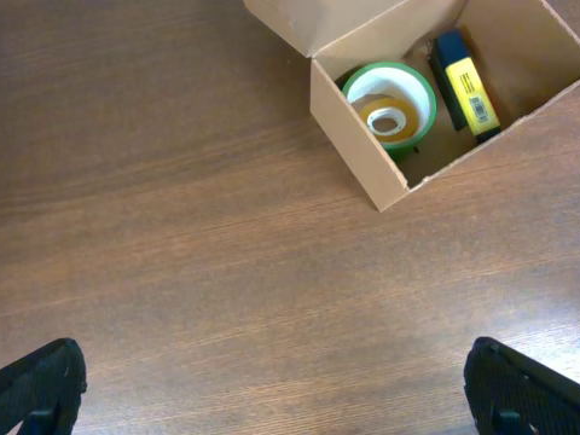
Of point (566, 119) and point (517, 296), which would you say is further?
point (566, 119)

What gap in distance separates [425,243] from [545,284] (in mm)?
120

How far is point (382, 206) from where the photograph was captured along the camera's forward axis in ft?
1.280

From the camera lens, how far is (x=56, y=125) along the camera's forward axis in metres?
0.440

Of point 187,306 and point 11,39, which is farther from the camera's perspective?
point 11,39

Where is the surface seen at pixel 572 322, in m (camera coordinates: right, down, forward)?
(0.271, 0.100, 0.380)

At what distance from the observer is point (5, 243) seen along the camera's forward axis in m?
0.415

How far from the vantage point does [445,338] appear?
382 mm

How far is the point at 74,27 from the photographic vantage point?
0.463 meters

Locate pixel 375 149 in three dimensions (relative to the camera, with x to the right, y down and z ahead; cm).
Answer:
(6.9, -5.6, 32.3)

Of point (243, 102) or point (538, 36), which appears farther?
point (243, 102)

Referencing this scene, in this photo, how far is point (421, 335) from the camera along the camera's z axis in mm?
383

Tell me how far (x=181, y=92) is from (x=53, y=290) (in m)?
0.255

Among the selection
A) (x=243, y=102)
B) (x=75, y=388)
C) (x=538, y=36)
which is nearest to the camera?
(x=75, y=388)

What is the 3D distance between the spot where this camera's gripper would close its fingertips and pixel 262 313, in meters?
0.305

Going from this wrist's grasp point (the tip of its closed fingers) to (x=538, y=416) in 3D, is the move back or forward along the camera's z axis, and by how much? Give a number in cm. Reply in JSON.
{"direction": "back", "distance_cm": 2.3}

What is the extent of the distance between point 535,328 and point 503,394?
362mm

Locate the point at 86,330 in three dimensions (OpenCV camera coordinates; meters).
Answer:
(-0.209, 0.116, 0.395)

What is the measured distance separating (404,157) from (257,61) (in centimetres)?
19.6

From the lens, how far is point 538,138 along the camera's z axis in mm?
415

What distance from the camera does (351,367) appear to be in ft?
1.246

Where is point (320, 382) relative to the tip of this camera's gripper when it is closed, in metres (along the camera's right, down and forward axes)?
(0.033, 0.125, 0.283)

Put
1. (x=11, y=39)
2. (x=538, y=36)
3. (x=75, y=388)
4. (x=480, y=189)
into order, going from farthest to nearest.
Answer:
(x=11, y=39), (x=480, y=189), (x=538, y=36), (x=75, y=388)

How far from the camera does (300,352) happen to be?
1.261 ft

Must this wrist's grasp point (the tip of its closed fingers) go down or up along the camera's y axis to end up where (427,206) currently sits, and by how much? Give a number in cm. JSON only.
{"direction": "up", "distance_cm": 4.6}

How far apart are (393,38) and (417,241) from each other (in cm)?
20.3

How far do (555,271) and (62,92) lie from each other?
1.856ft
